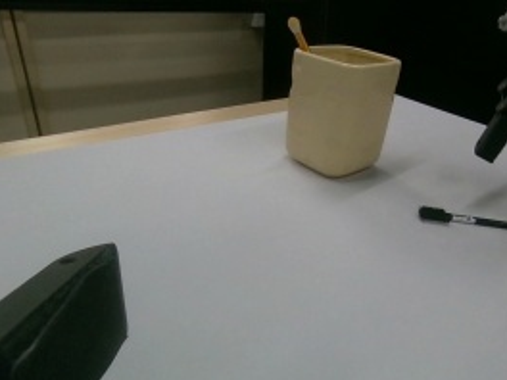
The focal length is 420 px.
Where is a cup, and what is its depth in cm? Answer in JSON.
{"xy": [344, 75], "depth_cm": 35.9}
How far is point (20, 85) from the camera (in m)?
1.30
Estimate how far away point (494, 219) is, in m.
0.38
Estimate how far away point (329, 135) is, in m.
0.39
